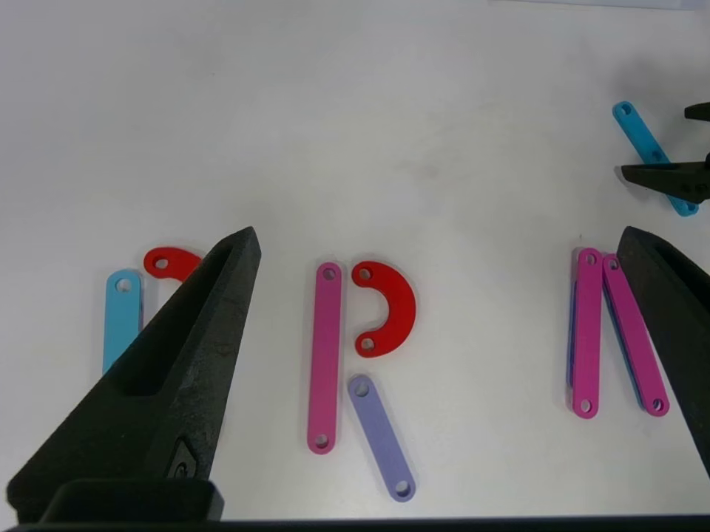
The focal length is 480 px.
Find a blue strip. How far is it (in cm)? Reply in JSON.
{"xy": [123, 287], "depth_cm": 31.0}
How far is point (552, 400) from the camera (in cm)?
35.6
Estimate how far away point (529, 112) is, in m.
0.41
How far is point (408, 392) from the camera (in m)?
0.34
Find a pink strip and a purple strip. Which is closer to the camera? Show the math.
Pink strip: at (642, 363), depth ~ 36.7 cm
Purple strip: at (366, 400), depth ~ 32.6 cm
Compare the depths: 32.6 < 36.7
Closer to the camera: purple strip
